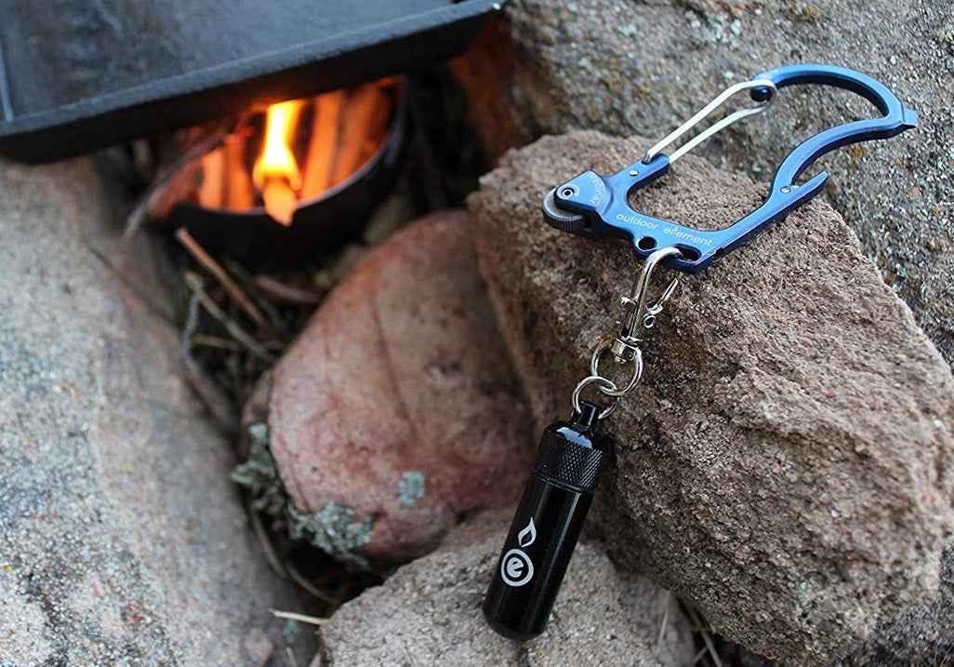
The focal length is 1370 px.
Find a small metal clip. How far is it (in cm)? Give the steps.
Pixel: (641, 306)
Edges: (617, 363), (668, 247)
Span in pixels = sqrt((668 - 617)**2 + (363 - 247)**2) = 127 px
Actual span ~ 2.6 cm
Distance from the camera = focal length * actual span / span in pixels = 1370 * 2.6 / 127 = 28.0 cm
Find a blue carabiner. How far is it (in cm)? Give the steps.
Pixel: (695, 246)
Edges: (561, 228), (899, 100)
Span in pixels = sqrt((899 - 561)**2 + (228 - 100)**2) = 361 px
Actual span ~ 7.7 cm
Distance from the camera = focal length * actual span / span in pixels = 1370 * 7.7 / 361 = 29.2 cm
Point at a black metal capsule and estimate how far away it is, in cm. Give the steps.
Pixel: (545, 526)
Edges: (507, 636), (590, 404)
Span in pixels = sqrt((590 - 507)**2 + (636 - 404)**2) = 246 px
Actual span ~ 5.1 cm
Distance from the camera = focal length * actual span / span in pixels = 1370 * 5.1 / 246 = 28.4 cm
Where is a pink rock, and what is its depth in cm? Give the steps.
Pixel: (404, 395)
Edges: (380, 561), (427, 218)
Span in pixels = sqrt((427 - 380)**2 + (561 - 218)**2) = 346 px
Actual span ~ 8.9 cm
Distance from the camera = focal length * actual span / span in pixels = 1370 * 8.9 / 346 = 35.2 cm
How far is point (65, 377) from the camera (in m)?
0.329
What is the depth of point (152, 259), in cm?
40.1
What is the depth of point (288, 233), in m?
0.394
